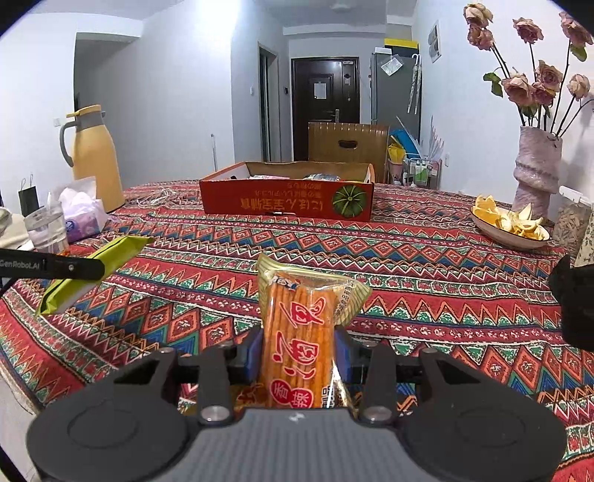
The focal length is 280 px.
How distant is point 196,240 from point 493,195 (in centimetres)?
116.8

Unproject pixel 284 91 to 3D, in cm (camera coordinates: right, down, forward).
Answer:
(-23.2, -297.3, 395.6)

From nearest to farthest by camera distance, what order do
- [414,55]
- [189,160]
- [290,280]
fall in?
[290,280]
[414,55]
[189,160]

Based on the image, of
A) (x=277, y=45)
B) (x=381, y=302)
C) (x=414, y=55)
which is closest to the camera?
(x=381, y=302)

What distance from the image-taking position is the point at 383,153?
1.189 m

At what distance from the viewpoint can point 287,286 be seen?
0.151m

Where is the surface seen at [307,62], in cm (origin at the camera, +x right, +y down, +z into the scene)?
(15.3, -356.1, 381.8)

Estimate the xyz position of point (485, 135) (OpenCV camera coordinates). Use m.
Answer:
(0.889, -0.628, 0.975)

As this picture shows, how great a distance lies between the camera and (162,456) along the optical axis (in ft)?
0.126

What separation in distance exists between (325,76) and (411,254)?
15.873 feet

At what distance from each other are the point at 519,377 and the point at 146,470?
259 millimetres

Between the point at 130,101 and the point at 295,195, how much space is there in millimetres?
3705

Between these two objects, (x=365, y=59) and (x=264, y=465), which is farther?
(x=365, y=59)

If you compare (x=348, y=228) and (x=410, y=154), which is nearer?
(x=348, y=228)

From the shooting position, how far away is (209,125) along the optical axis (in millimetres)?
2649

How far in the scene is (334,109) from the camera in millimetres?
4187

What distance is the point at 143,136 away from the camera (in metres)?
2.856

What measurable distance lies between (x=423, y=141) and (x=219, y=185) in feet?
8.724

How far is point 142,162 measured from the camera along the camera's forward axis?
304.1cm

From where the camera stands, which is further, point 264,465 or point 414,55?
point 414,55

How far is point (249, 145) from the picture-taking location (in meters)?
3.128

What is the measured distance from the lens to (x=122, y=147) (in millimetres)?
2986

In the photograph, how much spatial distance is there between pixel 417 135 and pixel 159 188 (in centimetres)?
281.8
